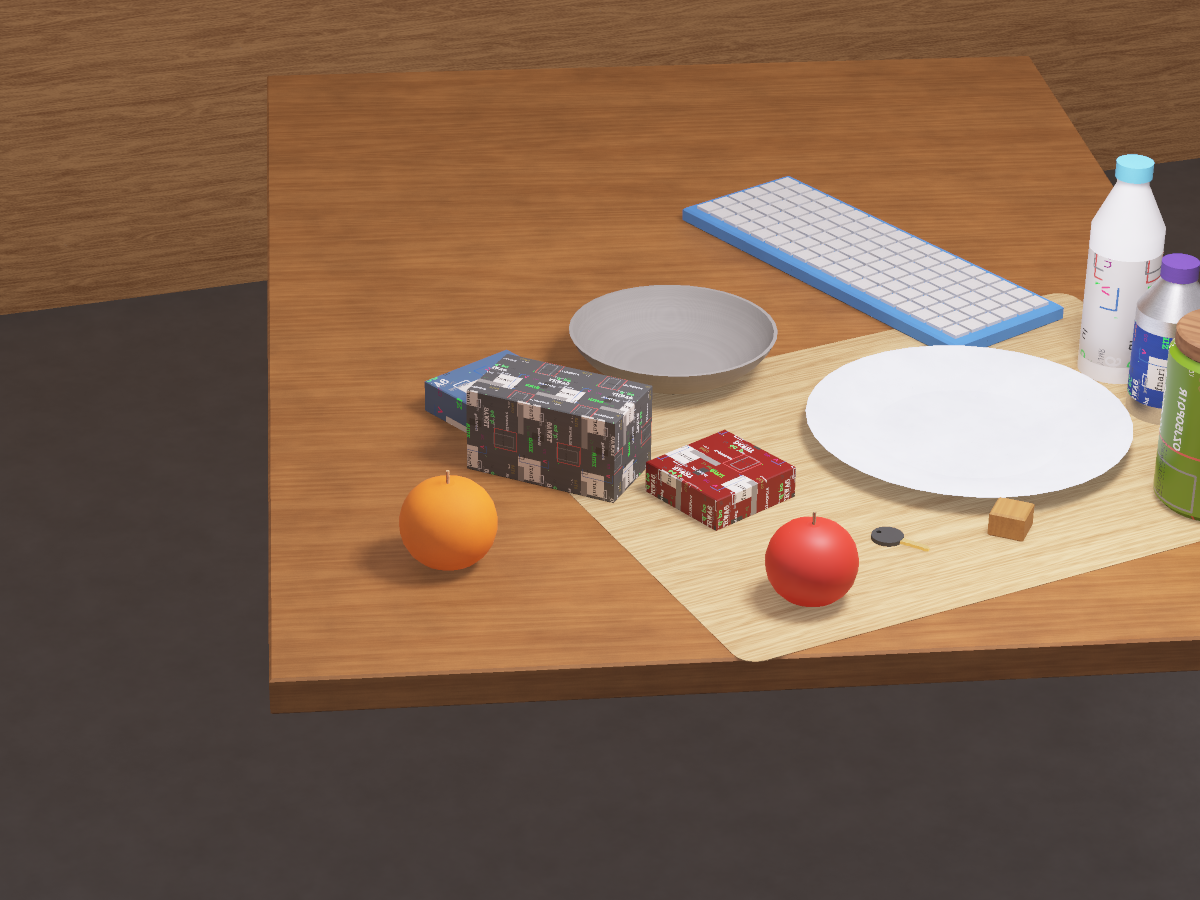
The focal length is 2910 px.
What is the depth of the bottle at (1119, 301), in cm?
244.0
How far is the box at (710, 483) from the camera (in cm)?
225.5
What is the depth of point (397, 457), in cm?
227.9
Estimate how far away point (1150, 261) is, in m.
2.355
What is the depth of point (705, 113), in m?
2.921
